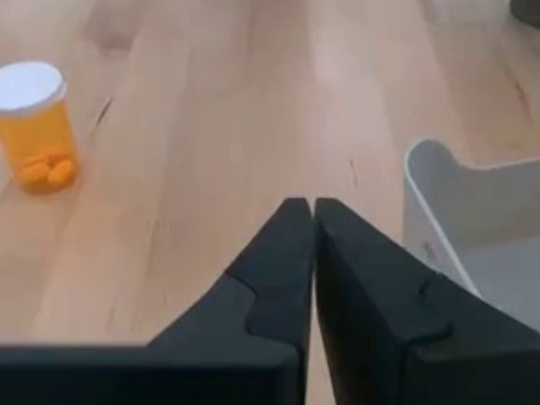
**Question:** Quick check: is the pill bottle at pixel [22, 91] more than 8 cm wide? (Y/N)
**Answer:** N.

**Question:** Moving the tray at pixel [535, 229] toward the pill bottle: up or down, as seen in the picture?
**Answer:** Up.

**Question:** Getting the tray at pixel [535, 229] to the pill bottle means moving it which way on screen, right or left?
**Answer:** Left.

